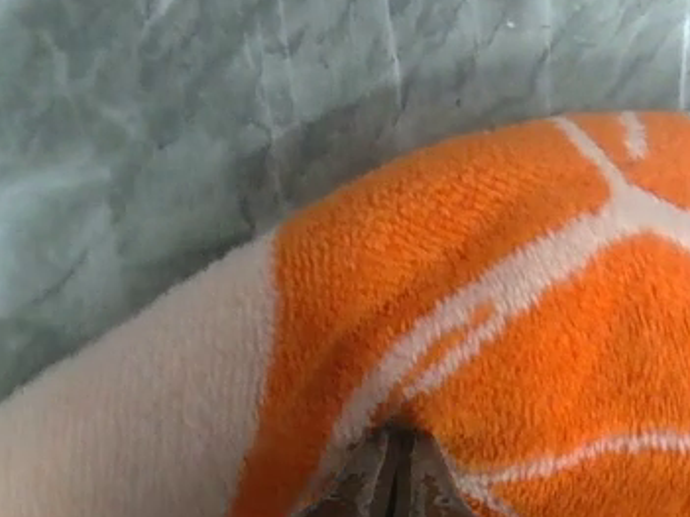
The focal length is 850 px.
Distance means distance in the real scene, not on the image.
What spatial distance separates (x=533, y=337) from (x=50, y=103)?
2.99 inches

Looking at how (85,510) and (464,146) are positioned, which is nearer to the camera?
(85,510)

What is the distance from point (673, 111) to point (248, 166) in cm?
8.6

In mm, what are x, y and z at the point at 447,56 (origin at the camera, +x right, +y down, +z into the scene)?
(18, -35, 151)

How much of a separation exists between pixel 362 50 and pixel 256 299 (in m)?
0.04

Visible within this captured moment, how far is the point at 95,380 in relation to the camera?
4.97 inches

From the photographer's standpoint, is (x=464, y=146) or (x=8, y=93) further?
(x=464, y=146)

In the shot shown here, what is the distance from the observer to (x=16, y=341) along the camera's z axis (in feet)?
0.42

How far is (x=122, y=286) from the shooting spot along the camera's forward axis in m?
0.13

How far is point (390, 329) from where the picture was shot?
0.420 feet

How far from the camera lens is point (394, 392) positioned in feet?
0.41

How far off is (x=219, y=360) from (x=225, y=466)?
1.6 cm

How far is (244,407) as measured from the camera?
4.98 inches

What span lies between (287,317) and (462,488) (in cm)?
3.7

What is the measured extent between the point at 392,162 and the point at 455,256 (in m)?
0.02

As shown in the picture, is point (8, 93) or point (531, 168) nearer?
point (8, 93)

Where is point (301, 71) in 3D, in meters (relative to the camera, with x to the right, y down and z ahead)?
(-0.006, -0.029, 0.139)

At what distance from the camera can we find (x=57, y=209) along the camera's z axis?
126mm

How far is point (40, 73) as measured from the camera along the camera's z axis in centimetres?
12.1

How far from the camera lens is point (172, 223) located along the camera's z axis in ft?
0.44

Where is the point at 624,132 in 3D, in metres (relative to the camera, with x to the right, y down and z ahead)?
(0.052, -0.023, 0.154)
